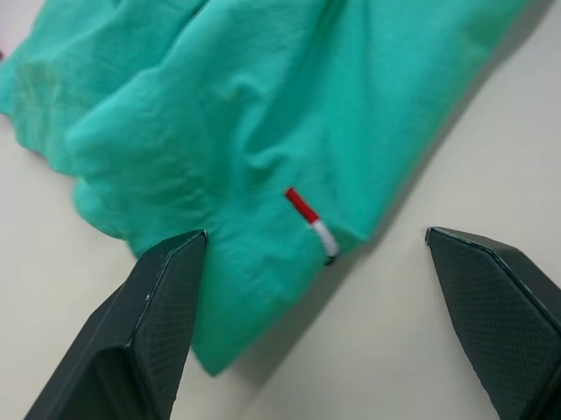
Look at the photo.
the point at x=300, y=268 z distance from camera (cm): 9.6
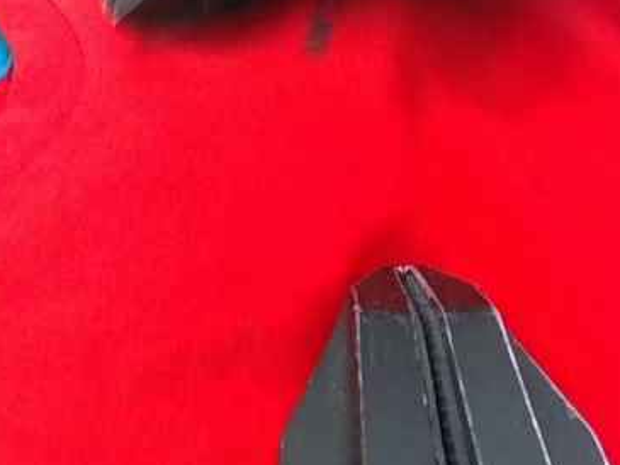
the point at x=238, y=313 z distance from camera (cm): 9.8
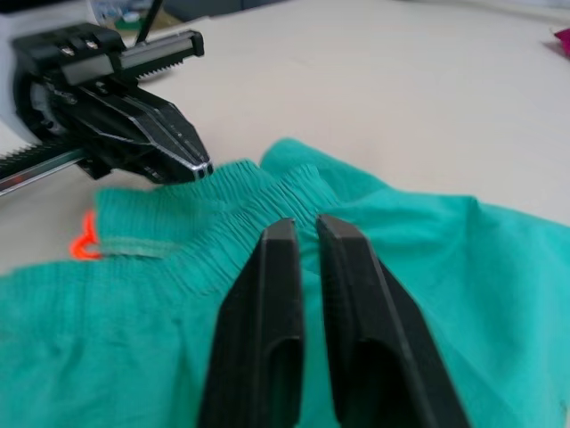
the point at x=405, y=237 z distance from camera (cm): 16.3
